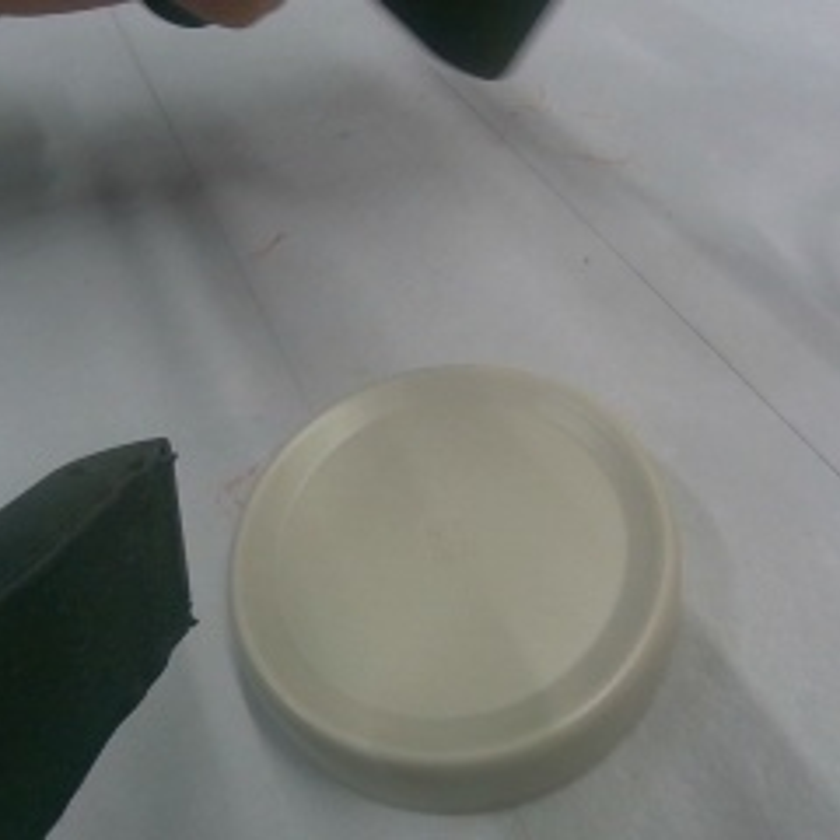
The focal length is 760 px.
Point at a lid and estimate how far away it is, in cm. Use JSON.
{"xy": [561, 631], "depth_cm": 12.6}
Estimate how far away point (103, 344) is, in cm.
20.2
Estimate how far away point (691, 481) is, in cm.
16.3
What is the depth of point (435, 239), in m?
0.22
